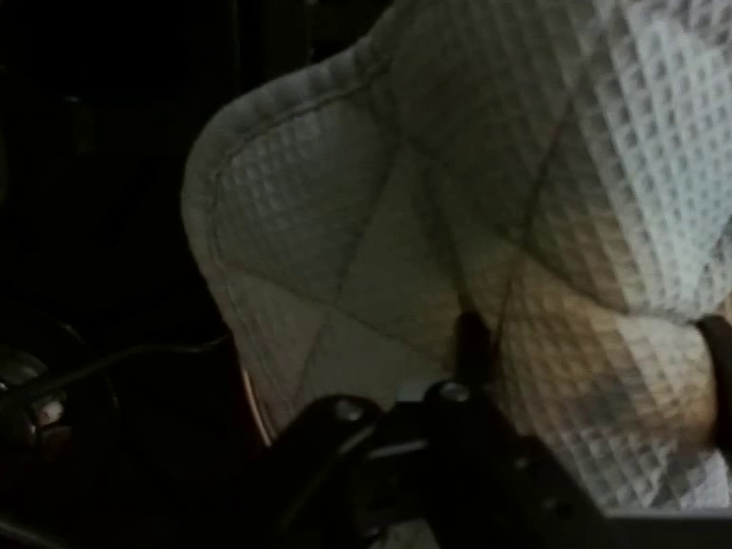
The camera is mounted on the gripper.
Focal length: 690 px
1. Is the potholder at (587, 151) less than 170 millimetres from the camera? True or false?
true
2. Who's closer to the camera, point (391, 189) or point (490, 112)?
point (490, 112)
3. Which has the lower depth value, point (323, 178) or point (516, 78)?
point (516, 78)
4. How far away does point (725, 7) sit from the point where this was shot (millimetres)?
114
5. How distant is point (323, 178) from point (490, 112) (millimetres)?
45
